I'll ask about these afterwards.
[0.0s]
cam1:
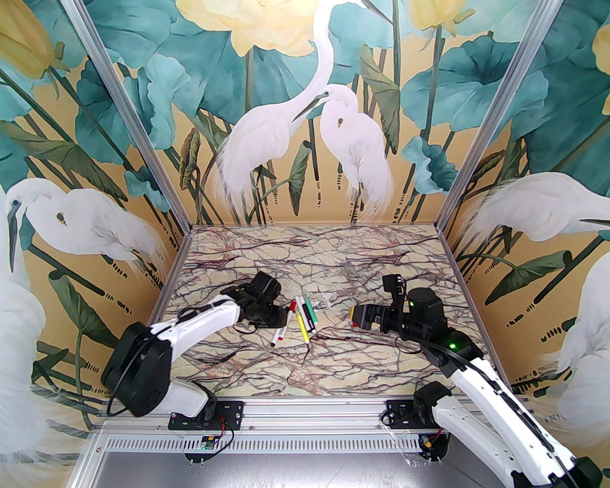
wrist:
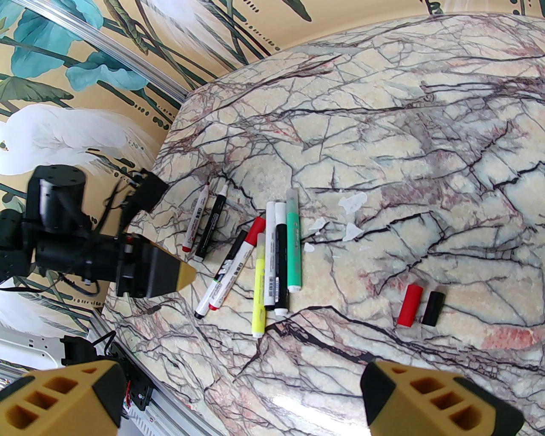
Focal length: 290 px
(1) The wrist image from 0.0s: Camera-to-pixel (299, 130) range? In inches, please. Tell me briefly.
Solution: Close to 16.4 inches.
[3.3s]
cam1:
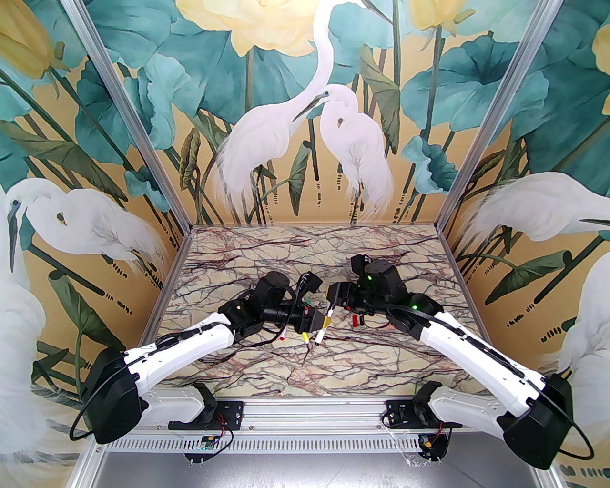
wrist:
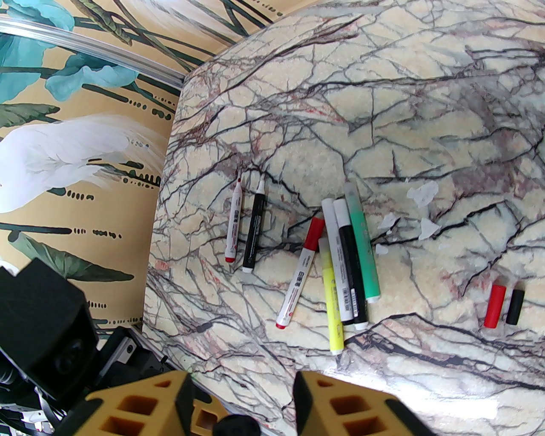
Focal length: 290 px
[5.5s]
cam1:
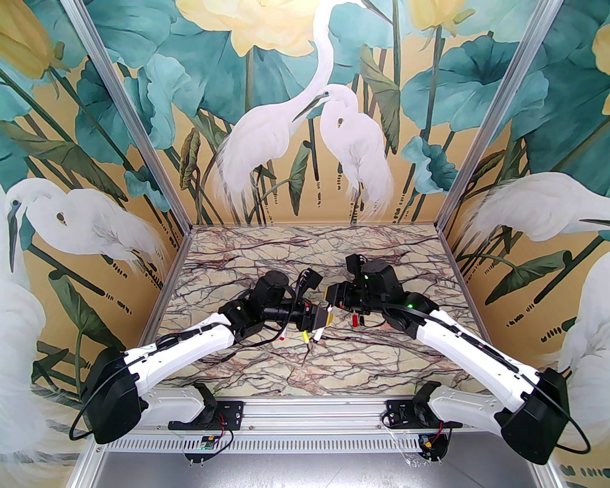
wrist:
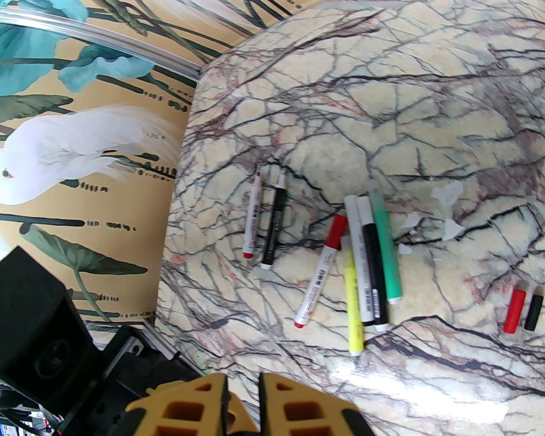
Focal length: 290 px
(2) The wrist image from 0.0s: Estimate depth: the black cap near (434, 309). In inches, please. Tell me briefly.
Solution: Its depth is about 7.8 inches.
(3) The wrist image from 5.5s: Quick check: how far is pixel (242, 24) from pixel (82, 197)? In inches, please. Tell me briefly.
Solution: About 21.7 inches.
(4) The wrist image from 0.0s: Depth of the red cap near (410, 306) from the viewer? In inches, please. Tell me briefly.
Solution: It's about 8.4 inches away.
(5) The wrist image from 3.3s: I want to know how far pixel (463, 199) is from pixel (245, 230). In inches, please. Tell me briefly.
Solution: 12.0 inches
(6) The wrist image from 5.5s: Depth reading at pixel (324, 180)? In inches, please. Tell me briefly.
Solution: 13.7 inches.
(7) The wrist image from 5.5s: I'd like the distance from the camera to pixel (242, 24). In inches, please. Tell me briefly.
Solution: Maybe 21.1 inches.
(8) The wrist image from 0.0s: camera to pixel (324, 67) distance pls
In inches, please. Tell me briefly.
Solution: Maybe 17.1 inches.
